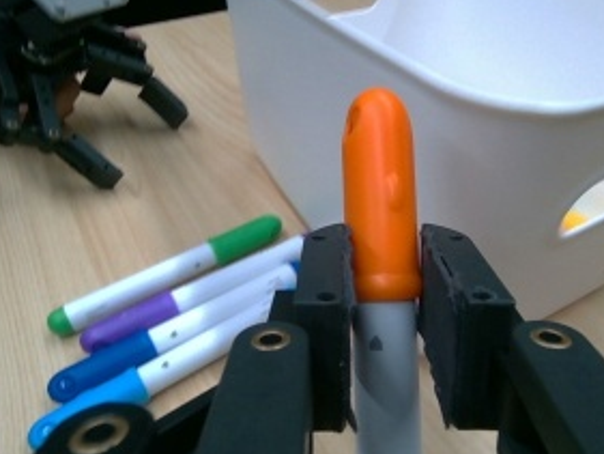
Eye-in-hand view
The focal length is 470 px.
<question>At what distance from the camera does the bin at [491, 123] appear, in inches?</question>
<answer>5.1 inches</answer>
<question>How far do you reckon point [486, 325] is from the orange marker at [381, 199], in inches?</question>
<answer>1.5 inches</answer>
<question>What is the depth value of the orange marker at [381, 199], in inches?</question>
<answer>4.0 inches</answer>
